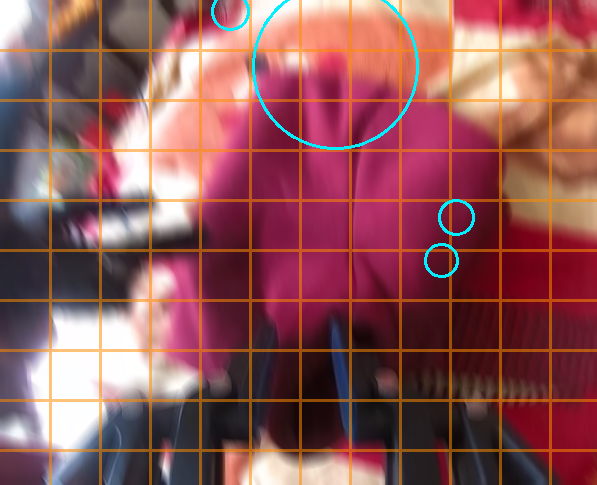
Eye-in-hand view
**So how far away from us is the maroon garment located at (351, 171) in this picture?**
155 millimetres

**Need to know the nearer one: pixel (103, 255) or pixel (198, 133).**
pixel (103, 255)

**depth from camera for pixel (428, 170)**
129 millimetres

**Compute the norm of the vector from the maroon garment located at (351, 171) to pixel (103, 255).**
135 millimetres

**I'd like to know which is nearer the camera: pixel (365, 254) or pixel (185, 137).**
pixel (365, 254)

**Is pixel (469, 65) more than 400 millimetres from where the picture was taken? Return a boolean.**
false

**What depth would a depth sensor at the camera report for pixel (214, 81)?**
327 millimetres

